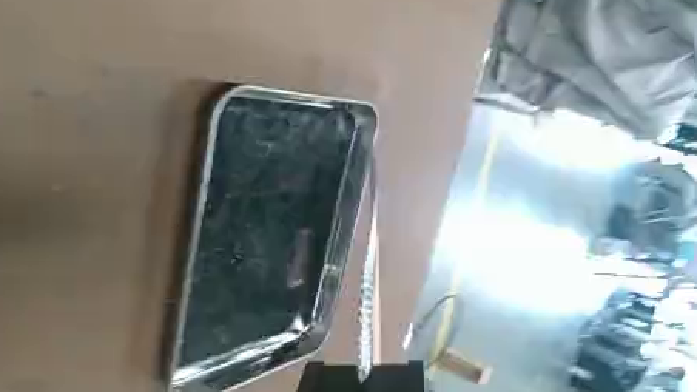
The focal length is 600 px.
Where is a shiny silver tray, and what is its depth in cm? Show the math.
Location: (286, 159)
Edges: (249, 380), (297, 94)
Span in the image = √((297 - 249)² + (380 - 94)²) = 290 px
Actual span ≈ 26.3 cm
Distance = focal length · actual span / span in the image = 600 · 26.3 / 290 = 54.4 cm
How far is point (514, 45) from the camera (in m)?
1.620
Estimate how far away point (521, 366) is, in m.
4.846
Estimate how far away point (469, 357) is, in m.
3.505
